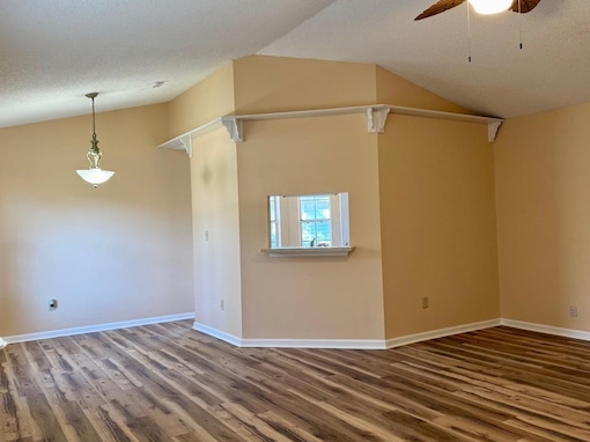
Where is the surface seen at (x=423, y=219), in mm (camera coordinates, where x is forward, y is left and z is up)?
(5216, -1407, 18)

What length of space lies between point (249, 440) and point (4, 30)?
278 cm

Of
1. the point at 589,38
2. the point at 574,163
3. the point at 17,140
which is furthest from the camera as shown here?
the point at 17,140

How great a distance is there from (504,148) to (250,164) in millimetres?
3023

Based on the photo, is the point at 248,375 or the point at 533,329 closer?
the point at 248,375

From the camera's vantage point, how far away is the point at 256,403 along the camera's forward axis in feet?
11.7

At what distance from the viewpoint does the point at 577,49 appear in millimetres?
3892

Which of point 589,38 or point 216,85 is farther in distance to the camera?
point 216,85

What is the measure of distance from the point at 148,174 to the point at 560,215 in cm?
526

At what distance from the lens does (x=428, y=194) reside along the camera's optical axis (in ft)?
17.2

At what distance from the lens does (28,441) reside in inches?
123

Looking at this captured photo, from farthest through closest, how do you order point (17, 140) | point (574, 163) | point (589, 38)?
point (17, 140)
point (574, 163)
point (589, 38)

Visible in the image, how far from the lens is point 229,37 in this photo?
4251 millimetres

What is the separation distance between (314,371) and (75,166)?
4197mm

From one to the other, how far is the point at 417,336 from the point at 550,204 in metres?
2.08

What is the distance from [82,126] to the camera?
6450mm

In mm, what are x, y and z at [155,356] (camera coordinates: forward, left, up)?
(5058, 1416, -1388)

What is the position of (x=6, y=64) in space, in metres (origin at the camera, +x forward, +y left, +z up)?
(3.44, 1.97, 1.07)

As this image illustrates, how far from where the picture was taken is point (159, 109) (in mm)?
6971

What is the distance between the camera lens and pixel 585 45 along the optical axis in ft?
12.6

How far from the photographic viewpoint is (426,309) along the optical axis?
521cm

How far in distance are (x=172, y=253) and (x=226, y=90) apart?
8.86ft
